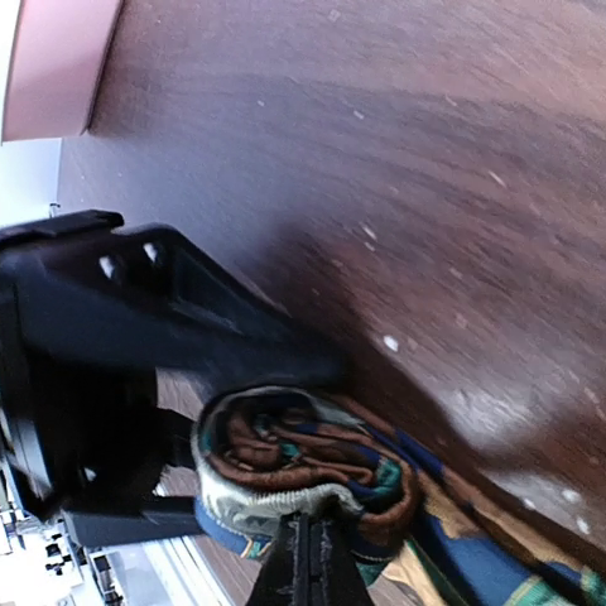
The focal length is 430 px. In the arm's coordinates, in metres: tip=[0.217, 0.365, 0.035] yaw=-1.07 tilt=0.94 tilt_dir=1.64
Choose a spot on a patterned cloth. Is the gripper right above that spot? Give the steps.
Patterned cloth: pixel (278, 451)
Where the gripper would land: (381, 495)
Gap right in the picture: about -0.007 m
Gap up in the picture: about 0.020 m
Picture right, in the arm's axes = (cos(yaw), sin(yaw)) = (cos(-1.07), sin(-1.07)) = (0.480, -0.877)
Picture up, in the arm's axes = (-sin(yaw), cos(yaw)) = (0.877, 0.480)
Move = gap right * picture right + gap up * picture up = -0.007 * (0.480, -0.877) + 0.020 * (0.877, 0.480) = (0.014, 0.016) m
Target = tip + move = (0.217, 0.365) + (0.014, 0.016) = (0.231, 0.381) m
Distance to move = sqrt(0.014^2 + 0.016^2) = 0.021 m
Lined up (within 0.02 m)? 0.021 >= 0.02, so no
